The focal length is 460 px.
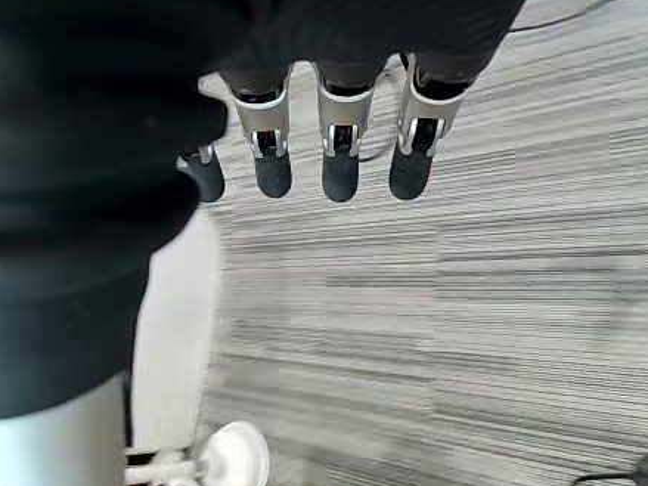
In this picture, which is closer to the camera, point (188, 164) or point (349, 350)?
point (188, 164)

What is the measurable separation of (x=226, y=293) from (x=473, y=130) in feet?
1.719

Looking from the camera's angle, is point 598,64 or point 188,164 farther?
point 598,64

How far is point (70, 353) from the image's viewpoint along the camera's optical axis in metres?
0.065

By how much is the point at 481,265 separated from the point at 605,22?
1.113 feet

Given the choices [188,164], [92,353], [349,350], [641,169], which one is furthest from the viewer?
[349,350]

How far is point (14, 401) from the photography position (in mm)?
62

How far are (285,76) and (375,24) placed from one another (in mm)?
63

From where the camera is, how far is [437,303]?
0.671 m

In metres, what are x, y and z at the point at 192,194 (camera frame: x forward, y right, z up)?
(0.078, -0.022, 0.008)

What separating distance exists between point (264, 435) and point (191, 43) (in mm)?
811

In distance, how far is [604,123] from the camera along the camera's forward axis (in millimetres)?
598

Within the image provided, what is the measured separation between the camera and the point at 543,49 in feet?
2.165

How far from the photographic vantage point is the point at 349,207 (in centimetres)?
79.0

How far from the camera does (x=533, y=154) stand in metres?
0.641

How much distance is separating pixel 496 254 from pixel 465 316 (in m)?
0.094

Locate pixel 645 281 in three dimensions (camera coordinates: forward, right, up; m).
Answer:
(0.544, 0.366, -0.045)

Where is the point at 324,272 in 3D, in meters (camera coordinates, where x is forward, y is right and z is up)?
(0.790, 0.000, -0.051)

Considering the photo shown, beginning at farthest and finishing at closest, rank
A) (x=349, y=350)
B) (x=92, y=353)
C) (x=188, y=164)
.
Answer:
1. (x=349, y=350)
2. (x=188, y=164)
3. (x=92, y=353)

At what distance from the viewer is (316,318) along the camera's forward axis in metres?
0.781

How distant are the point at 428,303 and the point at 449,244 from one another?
0.091m

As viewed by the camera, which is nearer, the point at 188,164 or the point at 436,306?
the point at 188,164

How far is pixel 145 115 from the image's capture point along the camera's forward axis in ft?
0.203
